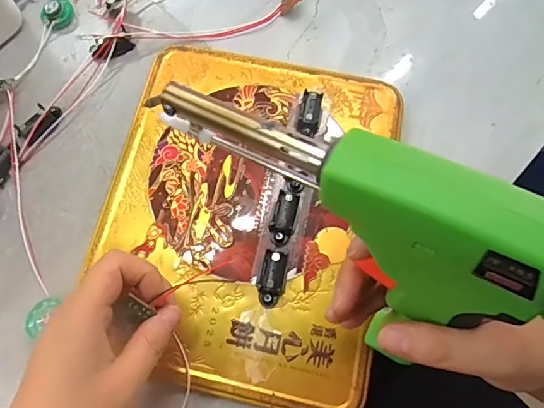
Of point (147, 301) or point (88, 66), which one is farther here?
point (88, 66)

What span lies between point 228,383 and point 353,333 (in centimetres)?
8.3

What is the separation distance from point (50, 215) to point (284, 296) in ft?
0.58

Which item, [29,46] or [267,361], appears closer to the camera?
[267,361]

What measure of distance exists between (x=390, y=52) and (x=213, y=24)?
148 millimetres

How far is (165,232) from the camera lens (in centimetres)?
29.7

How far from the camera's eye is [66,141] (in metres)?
0.33

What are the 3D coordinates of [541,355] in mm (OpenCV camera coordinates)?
(112, 64, 192)

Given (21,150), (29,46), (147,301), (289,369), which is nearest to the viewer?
(147,301)

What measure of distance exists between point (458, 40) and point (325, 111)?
0.14m

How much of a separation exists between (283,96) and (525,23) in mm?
218

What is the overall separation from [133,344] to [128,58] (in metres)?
0.24

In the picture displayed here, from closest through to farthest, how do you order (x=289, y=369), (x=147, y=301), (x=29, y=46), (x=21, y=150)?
(x=147, y=301) → (x=289, y=369) → (x=21, y=150) → (x=29, y=46)

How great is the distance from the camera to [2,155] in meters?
0.31

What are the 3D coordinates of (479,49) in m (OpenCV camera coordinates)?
(0.170, -0.127, 0.370)

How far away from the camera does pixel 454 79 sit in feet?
1.18

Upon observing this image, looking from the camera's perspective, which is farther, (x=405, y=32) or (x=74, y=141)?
(x=405, y=32)

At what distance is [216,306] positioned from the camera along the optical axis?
0.927ft

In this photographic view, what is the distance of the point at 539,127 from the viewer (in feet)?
1.12

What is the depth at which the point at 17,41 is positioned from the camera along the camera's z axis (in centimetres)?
35.5

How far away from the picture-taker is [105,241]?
29.3 cm

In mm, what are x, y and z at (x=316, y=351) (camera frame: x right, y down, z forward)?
(27, 91, 275)

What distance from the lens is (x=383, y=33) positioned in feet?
1.20
